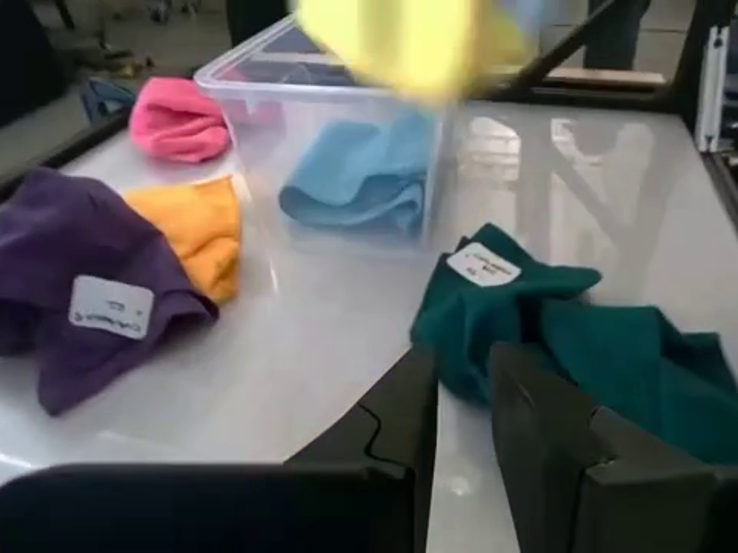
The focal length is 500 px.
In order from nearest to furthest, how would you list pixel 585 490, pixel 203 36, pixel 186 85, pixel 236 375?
pixel 585 490 → pixel 236 375 → pixel 186 85 → pixel 203 36

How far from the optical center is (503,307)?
10.88 inches

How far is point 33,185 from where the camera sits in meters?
0.359

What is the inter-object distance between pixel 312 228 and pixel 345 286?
9.4 cm

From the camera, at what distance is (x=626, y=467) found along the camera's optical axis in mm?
54

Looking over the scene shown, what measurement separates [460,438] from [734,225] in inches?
14.05

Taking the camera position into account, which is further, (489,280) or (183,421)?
(489,280)

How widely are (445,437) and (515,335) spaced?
0.075 meters

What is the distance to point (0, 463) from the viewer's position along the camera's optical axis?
0.312 metres

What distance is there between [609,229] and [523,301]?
0.219 metres

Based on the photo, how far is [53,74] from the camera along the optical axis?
3.467 metres

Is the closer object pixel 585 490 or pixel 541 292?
pixel 585 490

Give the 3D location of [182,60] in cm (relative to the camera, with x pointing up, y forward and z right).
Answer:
(158.4, 380.7, -135.5)

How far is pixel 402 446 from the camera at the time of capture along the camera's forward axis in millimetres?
62

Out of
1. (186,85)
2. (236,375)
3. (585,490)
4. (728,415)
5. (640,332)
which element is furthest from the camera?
(186,85)

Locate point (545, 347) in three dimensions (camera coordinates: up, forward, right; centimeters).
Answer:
(-4.0, 27.1, 9.9)

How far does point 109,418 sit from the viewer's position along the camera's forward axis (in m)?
0.329

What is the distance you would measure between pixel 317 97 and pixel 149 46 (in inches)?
176.84

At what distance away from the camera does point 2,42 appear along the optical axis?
3.155m

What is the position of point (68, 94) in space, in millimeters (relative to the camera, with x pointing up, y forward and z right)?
(1222, 3555, -2000)

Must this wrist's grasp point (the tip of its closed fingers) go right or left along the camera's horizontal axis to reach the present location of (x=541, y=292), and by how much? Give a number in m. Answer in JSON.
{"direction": "right", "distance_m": 0.083}

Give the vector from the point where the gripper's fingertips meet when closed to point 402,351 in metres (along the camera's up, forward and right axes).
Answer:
(-0.032, 0.243, 0.002)

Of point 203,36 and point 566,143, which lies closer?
point 566,143

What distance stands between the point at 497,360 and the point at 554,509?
0.109ft

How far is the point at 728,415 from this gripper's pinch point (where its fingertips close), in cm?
19.0

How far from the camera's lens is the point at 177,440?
1.021 ft

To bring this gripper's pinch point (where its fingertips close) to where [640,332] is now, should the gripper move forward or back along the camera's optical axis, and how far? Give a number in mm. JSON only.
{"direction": "forward", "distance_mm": 146}
